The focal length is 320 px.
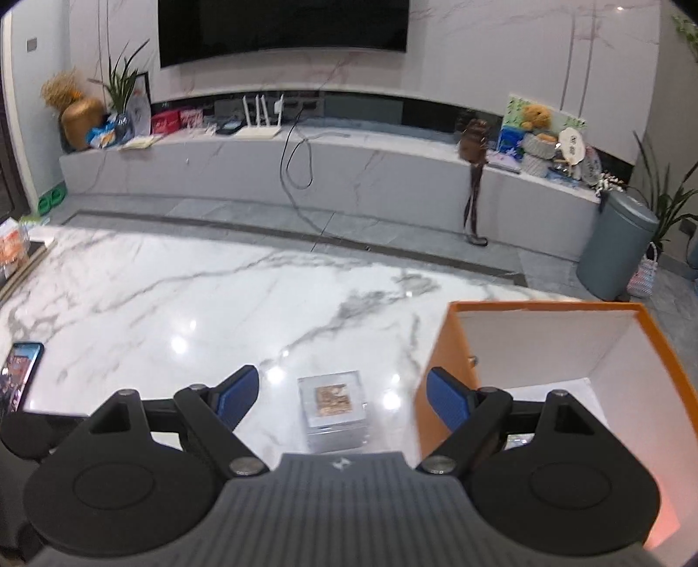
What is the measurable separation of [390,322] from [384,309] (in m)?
0.02

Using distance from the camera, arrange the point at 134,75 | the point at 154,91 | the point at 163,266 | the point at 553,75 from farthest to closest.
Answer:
1. the point at 154,91
2. the point at 134,75
3. the point at 553,75
4. the point at 163,266

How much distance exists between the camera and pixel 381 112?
129.6cm

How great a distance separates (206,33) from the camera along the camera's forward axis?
1.03m

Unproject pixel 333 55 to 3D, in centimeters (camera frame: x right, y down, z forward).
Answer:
(-4.6, -102.0, 112.3)

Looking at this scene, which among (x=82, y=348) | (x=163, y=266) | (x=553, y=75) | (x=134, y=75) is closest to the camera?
(x=82, y=348)

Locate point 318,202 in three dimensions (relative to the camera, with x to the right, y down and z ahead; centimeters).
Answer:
(-11.1, -38.7, 133.1)

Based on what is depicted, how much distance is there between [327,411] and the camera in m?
0.21

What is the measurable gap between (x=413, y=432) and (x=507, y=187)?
3.713 feet

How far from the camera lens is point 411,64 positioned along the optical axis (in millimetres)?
1082

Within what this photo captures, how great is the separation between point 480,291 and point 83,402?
47.2 centimetres

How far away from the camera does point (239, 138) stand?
1.22m

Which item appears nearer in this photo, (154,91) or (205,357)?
(205,357)

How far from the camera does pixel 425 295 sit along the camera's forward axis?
37.8 centimetres

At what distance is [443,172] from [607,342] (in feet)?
3.36

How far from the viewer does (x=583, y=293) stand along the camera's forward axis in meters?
1.03

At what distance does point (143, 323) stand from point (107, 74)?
2032 mm

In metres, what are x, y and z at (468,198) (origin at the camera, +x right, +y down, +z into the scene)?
(0.473, -0.370, 1.156)

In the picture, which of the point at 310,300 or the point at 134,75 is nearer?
the point at 310,300

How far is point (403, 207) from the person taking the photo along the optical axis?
125.7 centimetres

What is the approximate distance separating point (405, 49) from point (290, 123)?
0.61m

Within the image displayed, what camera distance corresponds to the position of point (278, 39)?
103.0cm

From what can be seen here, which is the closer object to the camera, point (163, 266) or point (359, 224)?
point (163, 266)
